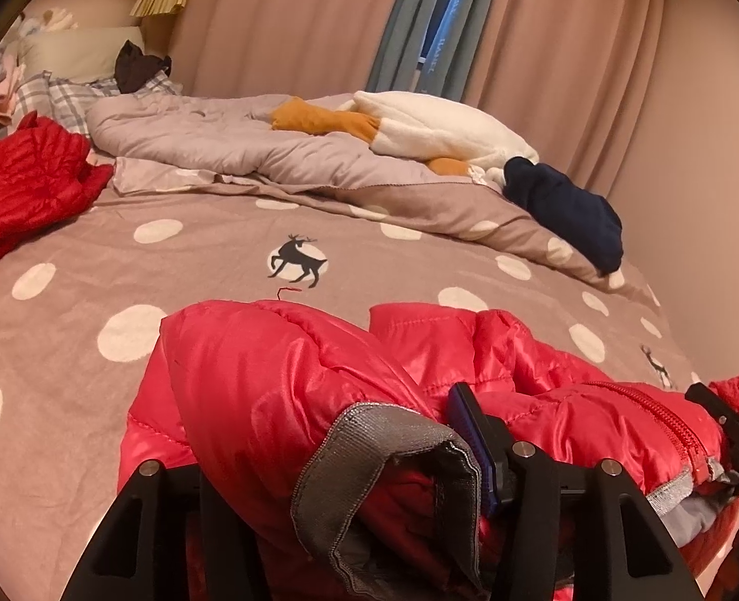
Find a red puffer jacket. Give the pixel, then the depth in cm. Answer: <510, 368>, 16 centimeters
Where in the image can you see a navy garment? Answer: <566, 210>
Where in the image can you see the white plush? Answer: <434, 130>
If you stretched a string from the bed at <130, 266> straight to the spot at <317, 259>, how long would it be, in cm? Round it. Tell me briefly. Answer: The bed at <130, 266> and the spot at <317, 259> are 22 centimeters apart.
